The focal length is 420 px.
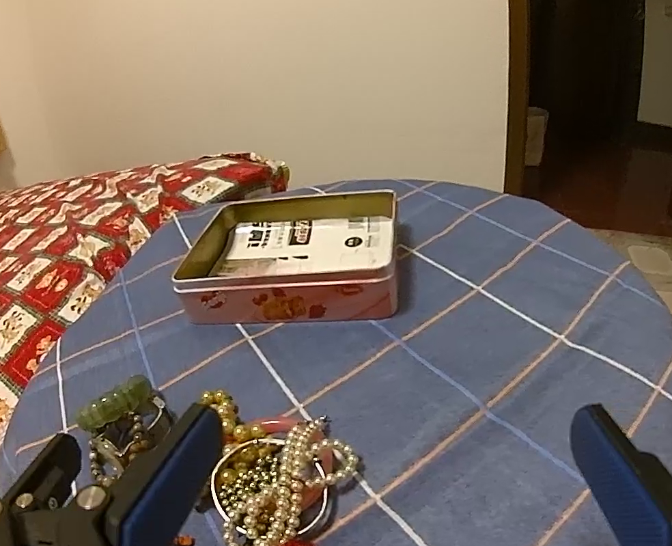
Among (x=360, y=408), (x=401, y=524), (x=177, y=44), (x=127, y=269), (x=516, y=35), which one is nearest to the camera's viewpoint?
(x=401, y=524)

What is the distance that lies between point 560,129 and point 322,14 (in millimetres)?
2093

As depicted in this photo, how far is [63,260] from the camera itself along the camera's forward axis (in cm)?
52.7

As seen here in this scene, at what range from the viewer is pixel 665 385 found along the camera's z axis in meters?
0.213

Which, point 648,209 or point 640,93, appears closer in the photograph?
point 648,209

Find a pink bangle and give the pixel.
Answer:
(268,426)

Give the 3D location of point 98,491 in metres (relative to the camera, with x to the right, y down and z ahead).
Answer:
(-0.053, 0.045, 0.070)

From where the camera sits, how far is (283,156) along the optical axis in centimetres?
170.1

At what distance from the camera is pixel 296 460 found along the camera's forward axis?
214 mm

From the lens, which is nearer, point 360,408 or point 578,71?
point 360,408

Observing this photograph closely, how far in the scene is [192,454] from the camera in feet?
0.304

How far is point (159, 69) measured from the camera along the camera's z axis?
63.40 inches

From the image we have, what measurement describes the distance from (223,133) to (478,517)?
70.45 inches

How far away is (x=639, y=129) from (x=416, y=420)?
327.5 centimetres

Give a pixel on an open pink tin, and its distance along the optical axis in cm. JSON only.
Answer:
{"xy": [296, 260], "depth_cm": 43.6}

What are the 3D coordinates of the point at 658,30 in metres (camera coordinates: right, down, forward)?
(2.183, -1.779, 1.913)

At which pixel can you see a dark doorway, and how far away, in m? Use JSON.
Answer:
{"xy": [582, 26], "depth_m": 2.117}

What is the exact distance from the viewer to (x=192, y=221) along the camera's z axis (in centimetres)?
53.1

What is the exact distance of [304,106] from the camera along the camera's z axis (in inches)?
60.77

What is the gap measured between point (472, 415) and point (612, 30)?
10.126ft
